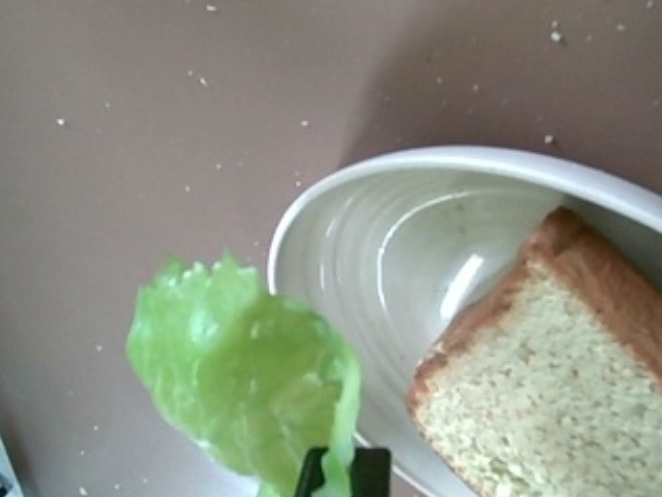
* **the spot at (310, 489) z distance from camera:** 143 mm.
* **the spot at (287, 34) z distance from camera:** 237 mm.
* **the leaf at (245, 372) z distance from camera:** 169 mm.
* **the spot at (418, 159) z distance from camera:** 204 mm.
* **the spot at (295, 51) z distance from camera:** 240 mm.
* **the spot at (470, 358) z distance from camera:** 252 mm.
